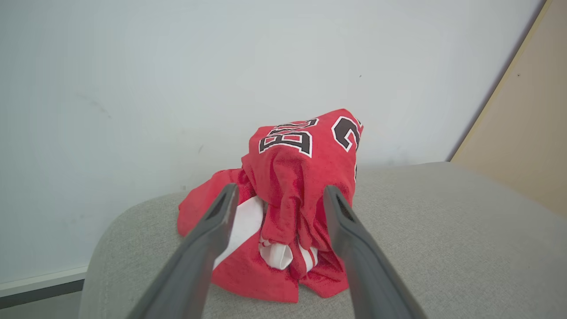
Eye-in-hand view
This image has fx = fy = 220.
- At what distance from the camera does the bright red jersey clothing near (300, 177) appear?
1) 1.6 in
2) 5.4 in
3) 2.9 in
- 2
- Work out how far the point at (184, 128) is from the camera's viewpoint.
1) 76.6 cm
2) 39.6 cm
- 2
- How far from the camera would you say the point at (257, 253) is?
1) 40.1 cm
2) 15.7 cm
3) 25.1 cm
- 2
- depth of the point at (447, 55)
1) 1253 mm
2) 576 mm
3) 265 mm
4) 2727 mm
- 2
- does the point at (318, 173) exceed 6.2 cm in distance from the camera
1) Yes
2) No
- 1
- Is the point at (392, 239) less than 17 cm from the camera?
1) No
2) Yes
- 1
